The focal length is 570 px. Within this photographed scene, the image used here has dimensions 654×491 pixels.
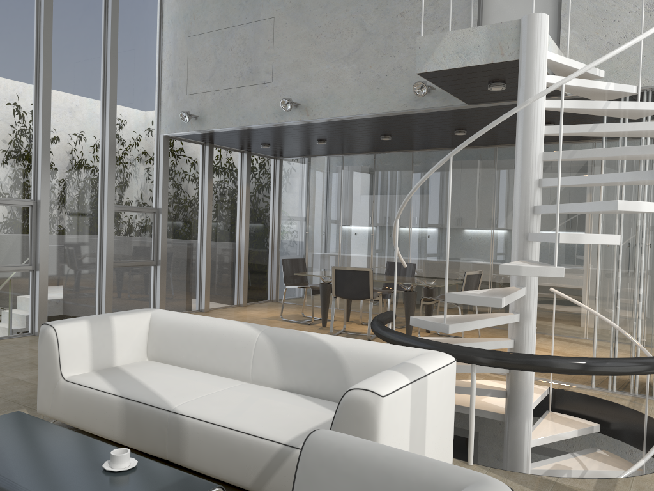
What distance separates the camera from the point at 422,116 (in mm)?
6428

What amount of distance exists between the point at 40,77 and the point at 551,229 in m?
6.89

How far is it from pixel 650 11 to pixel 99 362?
17.3 feet

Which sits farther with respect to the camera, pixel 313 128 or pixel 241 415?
pixel 313 128

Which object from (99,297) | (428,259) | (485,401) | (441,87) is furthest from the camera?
(428,259)

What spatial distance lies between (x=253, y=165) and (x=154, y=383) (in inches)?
274

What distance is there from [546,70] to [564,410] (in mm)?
2984

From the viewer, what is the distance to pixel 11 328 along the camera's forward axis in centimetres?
663

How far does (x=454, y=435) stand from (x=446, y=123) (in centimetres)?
371

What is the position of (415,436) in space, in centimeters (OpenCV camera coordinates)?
(42, 90, 268)

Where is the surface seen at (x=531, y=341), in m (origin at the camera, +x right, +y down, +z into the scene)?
(1.52, 0.71, 4.20)

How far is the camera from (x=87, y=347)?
151 inches

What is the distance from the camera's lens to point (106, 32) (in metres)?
7.49

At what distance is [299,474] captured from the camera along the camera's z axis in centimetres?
183

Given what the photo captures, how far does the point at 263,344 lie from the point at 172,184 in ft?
18.1

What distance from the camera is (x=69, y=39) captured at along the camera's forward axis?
7093 mm

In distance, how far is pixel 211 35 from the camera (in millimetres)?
7713

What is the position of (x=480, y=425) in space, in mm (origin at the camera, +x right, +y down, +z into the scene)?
(1772, 2074, 6535)

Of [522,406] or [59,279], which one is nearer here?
[522,406]

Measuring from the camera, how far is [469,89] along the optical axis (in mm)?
5174

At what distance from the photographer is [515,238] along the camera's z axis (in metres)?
4.23

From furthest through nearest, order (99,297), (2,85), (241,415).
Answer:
(99,297) > (2,85) > (241,415)

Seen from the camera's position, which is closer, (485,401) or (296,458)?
(296,458)
